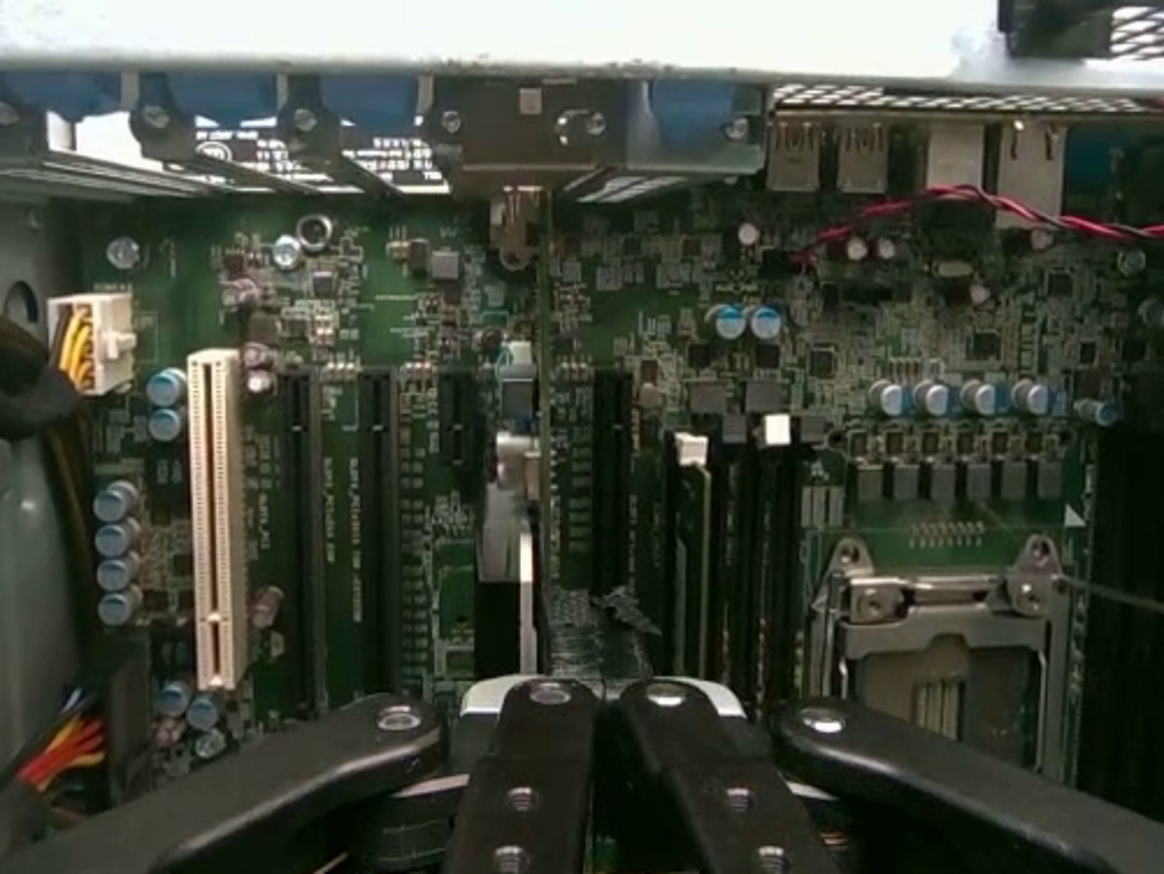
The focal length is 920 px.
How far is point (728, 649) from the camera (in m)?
0.25
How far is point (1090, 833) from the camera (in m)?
0.08
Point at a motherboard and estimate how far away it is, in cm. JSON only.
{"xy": [749, 438], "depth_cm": 23.8}
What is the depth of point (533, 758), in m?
0.09
